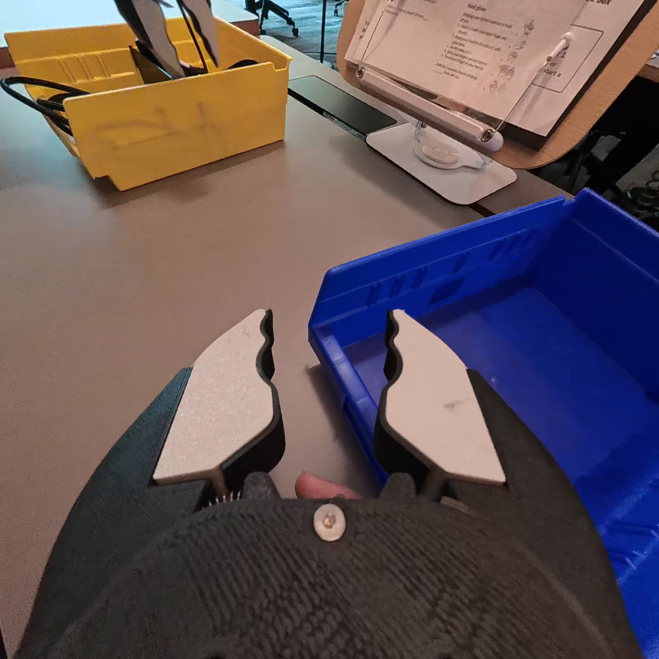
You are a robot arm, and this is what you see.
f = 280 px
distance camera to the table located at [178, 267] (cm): 30.3
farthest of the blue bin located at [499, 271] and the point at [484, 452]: blue bin located at [499, 271]
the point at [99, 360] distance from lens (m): 0.242
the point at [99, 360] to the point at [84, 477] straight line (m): 0.094
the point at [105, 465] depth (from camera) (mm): 63
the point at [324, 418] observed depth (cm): 23.3
